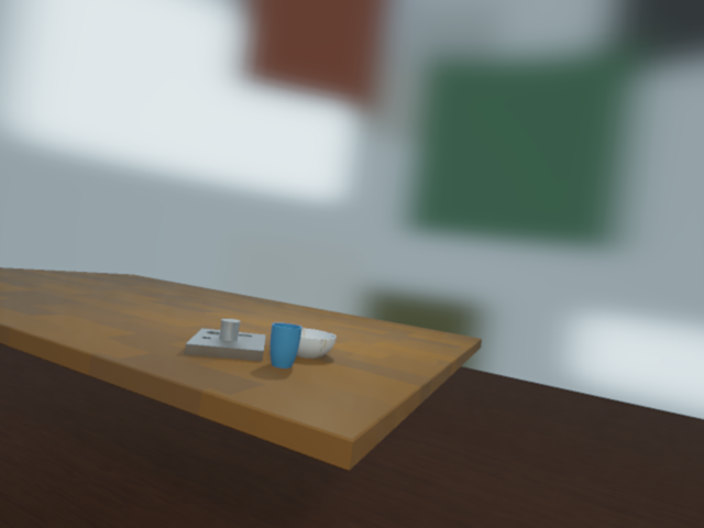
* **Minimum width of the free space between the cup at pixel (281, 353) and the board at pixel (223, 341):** 1.3 centimetres
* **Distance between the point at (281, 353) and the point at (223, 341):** 11.6 centimetres
